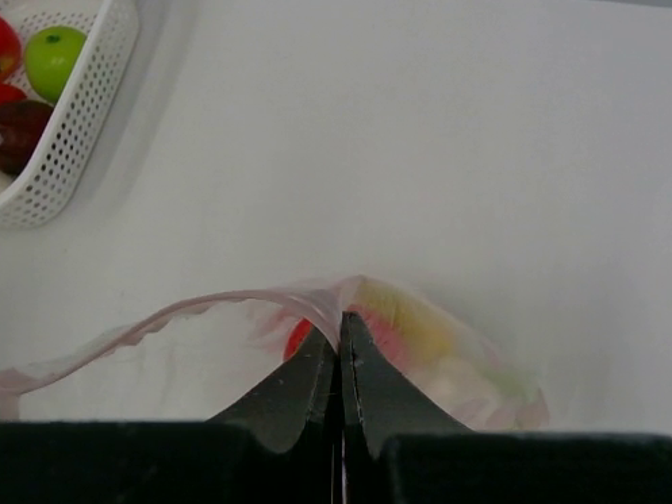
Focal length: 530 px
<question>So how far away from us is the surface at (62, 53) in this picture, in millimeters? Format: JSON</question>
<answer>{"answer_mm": 541}</answer>
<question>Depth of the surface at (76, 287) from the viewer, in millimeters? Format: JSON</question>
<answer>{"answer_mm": 530}</answer>
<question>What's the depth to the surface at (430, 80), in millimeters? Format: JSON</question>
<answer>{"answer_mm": 547}</answer>
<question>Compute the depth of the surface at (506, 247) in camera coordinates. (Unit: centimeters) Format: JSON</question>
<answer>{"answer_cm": 46.8}</answer>
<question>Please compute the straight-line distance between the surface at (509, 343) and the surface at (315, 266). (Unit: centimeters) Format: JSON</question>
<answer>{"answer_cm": 18.4}</answer>
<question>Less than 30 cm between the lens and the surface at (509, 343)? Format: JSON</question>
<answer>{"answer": false}</answer>
